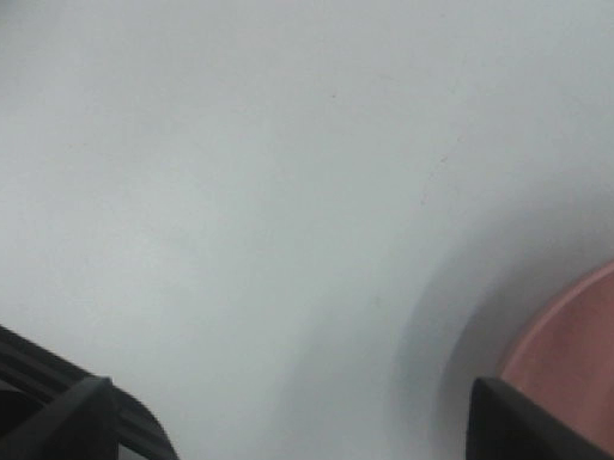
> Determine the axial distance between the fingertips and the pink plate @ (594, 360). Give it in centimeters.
12.5 cm.
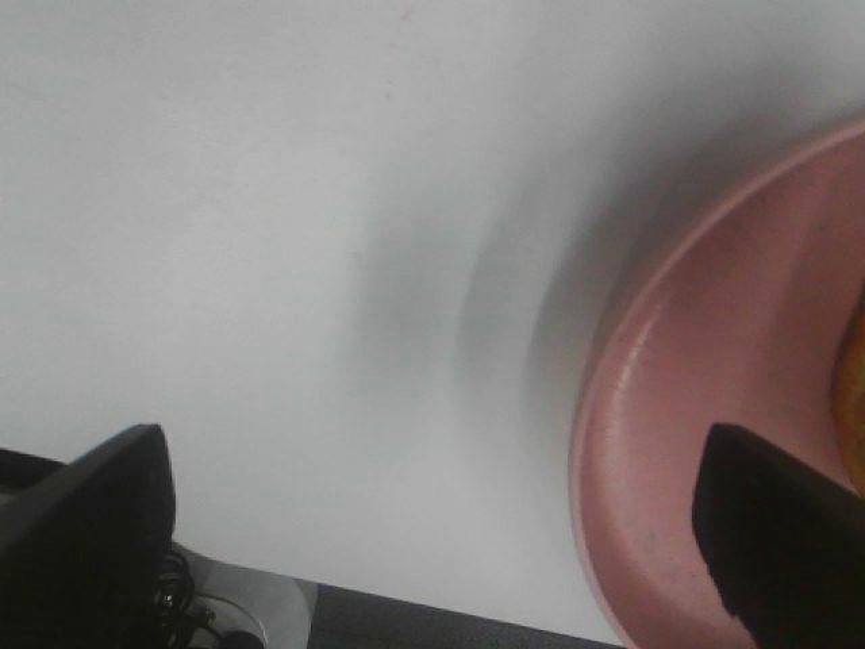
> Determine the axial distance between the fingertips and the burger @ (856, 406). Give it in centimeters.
8.3 cm.
